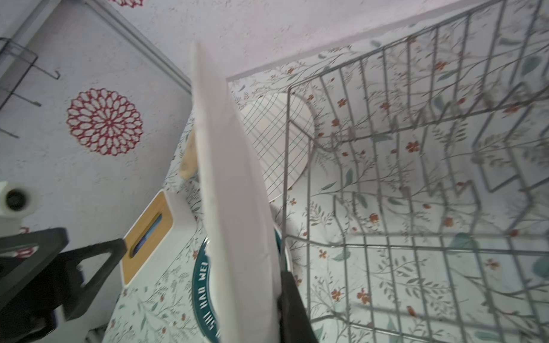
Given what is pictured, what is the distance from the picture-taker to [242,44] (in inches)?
21.04

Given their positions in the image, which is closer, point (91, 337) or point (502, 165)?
point (502, 165)

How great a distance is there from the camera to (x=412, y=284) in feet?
0.77

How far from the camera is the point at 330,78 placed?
16.18 inches

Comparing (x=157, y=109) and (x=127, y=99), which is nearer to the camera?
(x=127, y=99)

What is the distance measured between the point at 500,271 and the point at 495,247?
2.2 centimetres

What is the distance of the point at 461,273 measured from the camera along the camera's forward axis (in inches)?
8.63

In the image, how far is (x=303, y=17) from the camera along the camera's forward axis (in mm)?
441

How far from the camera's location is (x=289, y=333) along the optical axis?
61 millimetres

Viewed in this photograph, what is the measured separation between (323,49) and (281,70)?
0.11 m

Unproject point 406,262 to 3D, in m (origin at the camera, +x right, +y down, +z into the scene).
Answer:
(0.159, 0.103, 0.245)

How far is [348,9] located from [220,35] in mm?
315

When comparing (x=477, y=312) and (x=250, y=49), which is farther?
(x=250, y=49)

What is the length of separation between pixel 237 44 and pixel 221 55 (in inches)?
2.73

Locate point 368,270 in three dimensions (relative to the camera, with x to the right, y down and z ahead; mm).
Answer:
(121, 120, 262)

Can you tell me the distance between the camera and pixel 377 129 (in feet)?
1.06

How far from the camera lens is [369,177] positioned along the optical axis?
30.2 cm

